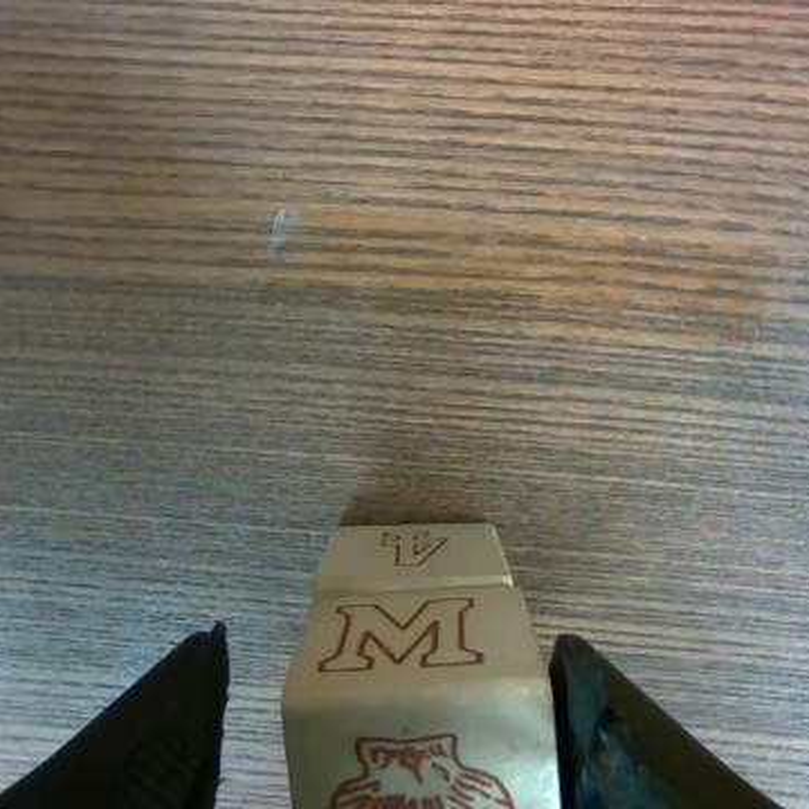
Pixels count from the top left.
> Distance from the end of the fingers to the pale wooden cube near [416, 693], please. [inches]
Around 0.8 in, I'd say.
